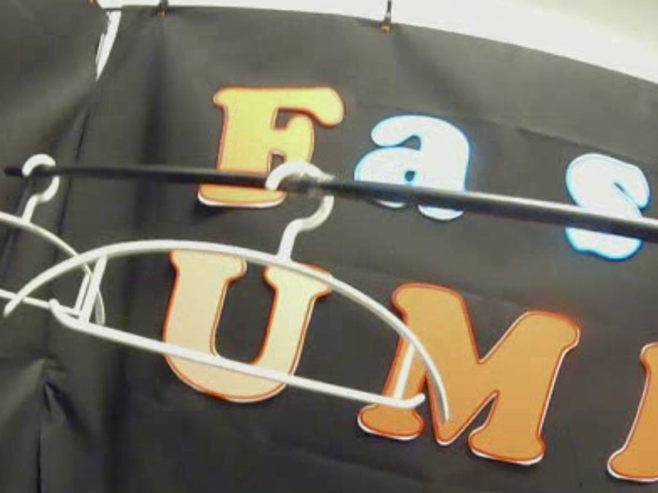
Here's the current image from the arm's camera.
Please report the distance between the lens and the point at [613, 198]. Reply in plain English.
From the viewpoint of this photo, the point at [613, 198] is 0.93 meters away.
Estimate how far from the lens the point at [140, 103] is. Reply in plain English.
From the lens, the point at [140, 103] is about 1.21 meters away.
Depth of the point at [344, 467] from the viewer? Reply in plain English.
The range from the camera to the point at [344, 467] is 0.86 meters.
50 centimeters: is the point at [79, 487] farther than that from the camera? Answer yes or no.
yes
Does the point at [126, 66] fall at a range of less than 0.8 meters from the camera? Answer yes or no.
no
